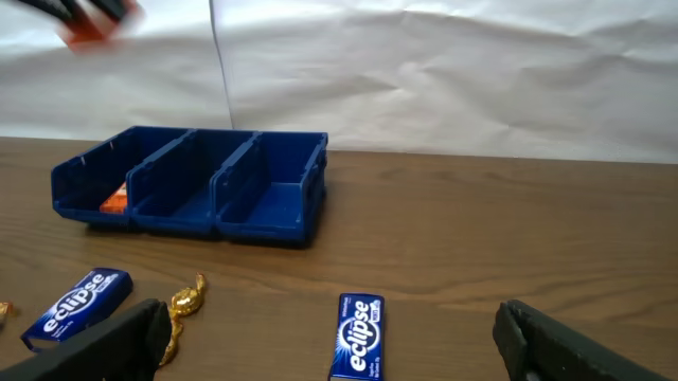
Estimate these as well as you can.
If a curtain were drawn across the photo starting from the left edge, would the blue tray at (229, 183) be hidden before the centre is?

yes

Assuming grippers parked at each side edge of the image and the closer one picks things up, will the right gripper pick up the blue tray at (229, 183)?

no

